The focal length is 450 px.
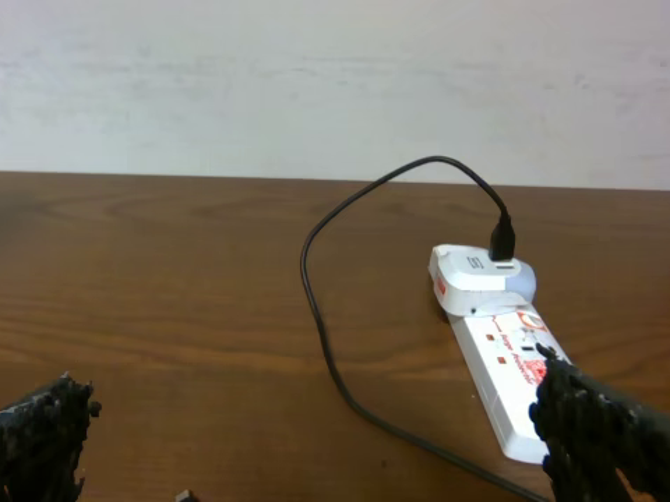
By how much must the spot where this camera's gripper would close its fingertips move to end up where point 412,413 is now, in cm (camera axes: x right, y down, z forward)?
(5.7, 7.0, 20.1)

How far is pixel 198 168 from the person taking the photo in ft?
1.919

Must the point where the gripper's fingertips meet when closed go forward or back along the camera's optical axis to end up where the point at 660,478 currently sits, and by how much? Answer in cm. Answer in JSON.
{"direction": "back", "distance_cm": 2.9}

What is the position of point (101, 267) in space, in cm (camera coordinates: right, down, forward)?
(-22.0, 1.5, 40.9)

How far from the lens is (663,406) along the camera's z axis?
314 millimetres

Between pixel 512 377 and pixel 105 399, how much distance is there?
26.5cm

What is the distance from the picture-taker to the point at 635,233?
1.699 ft

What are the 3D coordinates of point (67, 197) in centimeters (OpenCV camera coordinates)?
(-32.6, -6.6, 52.6)

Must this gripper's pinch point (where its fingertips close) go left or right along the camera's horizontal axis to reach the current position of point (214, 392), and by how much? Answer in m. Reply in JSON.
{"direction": "left", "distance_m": 0.073}

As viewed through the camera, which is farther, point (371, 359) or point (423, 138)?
point (423, 138)

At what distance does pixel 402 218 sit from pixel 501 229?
0.551ft

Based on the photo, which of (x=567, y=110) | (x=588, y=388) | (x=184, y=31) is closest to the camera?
(x=588, y=388)

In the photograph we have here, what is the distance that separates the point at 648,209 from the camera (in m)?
0.571

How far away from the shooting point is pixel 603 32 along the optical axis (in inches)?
20.85

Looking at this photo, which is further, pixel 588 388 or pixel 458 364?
pixel 458 364

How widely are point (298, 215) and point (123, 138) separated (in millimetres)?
255

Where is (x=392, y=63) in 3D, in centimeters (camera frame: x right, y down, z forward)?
(6.7, -21.8, 53.1)

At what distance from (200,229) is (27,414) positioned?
42.1 cm

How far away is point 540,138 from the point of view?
0.589 metres

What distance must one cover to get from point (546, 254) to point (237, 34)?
408 millimetres

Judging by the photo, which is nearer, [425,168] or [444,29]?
[444,29]

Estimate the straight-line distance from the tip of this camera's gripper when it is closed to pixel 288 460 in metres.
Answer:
0.188

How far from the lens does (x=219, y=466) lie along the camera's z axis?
0.255m

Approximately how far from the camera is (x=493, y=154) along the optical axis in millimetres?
596

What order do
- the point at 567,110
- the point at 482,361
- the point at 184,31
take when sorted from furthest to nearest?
the point at 567,110, the point at 184,31, the point at 482,361

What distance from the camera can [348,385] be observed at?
1.022 ft

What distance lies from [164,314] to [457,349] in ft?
0.762
